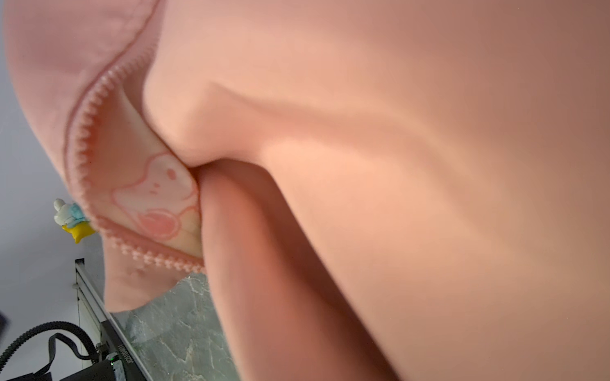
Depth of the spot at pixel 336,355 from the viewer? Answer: It's roughly 0.075 m from the lens.
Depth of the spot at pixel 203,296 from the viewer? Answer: It's roughly 0.216 m from the lens.
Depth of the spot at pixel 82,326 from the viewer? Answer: It's roughly 0.577 m from the lens.
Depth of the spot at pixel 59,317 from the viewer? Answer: It's roughly 0.588 m from the lens.
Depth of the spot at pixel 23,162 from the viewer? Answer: It's roughly 0.487 m from the lens.
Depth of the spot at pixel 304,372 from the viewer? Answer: It's roughly 0.069 m from the lens.
